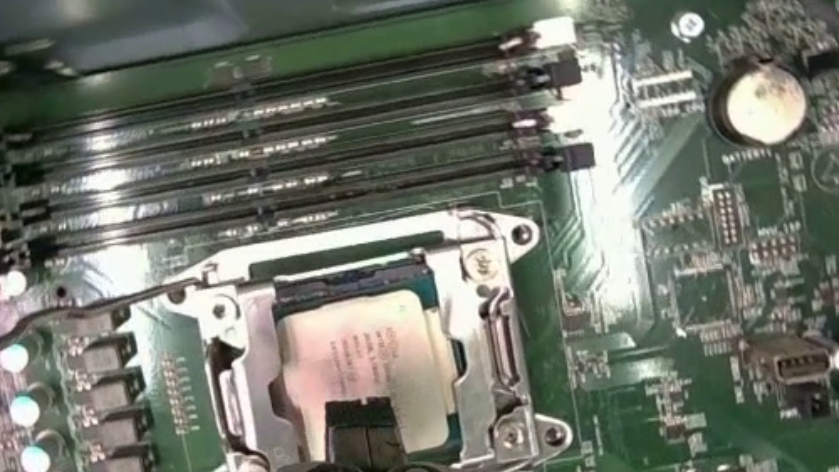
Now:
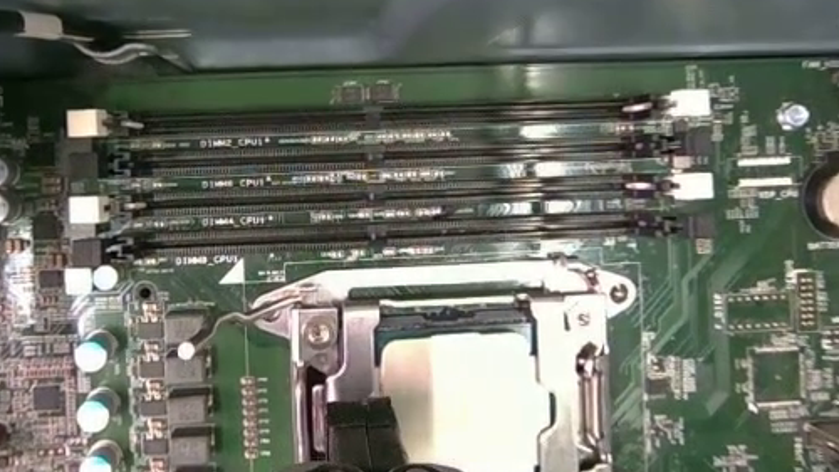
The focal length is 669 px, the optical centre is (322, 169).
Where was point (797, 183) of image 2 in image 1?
[703, 96]
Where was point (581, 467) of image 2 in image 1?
[500, 411]
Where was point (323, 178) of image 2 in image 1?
[208, 161]
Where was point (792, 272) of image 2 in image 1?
[708, 189]
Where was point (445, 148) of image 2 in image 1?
[322, 114]
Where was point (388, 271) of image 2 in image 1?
[285, 242]
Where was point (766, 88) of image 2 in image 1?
[656, 1]
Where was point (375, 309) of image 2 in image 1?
[269, 285]
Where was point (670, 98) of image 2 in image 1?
[534, 30]
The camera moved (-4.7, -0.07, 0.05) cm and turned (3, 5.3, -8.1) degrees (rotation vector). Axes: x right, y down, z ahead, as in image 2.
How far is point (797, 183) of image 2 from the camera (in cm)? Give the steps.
Same point in image 1: (703, 96)
Lens distortion: small
Corrected for the turn = (703, 96) rotated by (-3, -5.3, 8.1) degrees = (628, 181)
Disparity in x = 628 - 797 = -169 px
Pixels from centre = 628 - 322 = 306 px
Depth = (focal length * move right - pixels from centre * move ahead) / disparity = (669 * (-4.7) - 306 * 0.05) / (-169) = (-3144.3 - 15.3) / (-169) = -3159.6 / (-169) = 18.7 cm
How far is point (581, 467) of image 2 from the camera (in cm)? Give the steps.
Same point in image 1: (500, 411)
Lens distortion: small
Corrected for the turn = (500, 411) rotated by (-3, -5.3, 8.1) degrees = (400, 465)
Disparity in x = 400 - 581 = -181 px
Pixels from centre = 400 - 322 = 78 px
Depth = (focal length * move right - pixels from centre * move ahead) / disparity = (669 * (-4.7) - 78 * 0.05) / (-181) = (-3144.3 - 3.9) / (-181) = -3148.2 / (-181) = 17.4 cm
